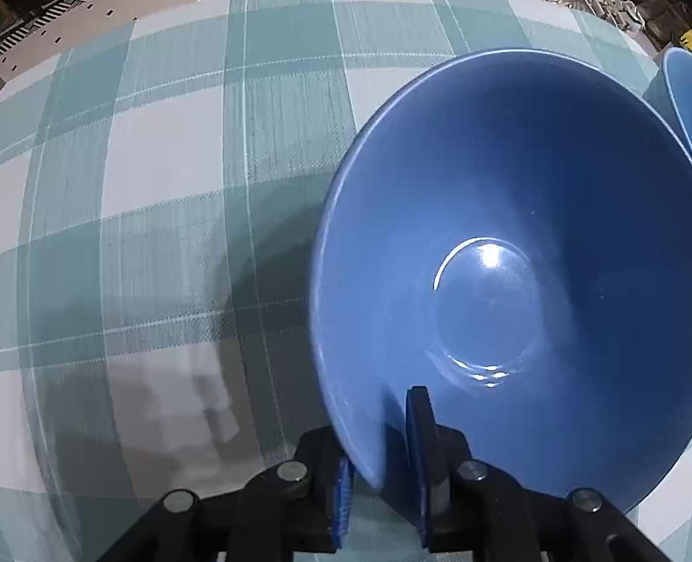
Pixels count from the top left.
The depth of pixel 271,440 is 16 cm.
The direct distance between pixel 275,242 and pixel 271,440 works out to 9 cm.
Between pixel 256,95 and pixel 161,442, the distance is 19 cm.
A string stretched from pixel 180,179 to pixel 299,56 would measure 10 cm.
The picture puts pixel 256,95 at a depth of 19 cm.
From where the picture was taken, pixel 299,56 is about 20 cm away.
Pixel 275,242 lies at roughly 18 cm from the camera.
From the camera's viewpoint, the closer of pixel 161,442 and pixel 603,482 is pixel 603,482.
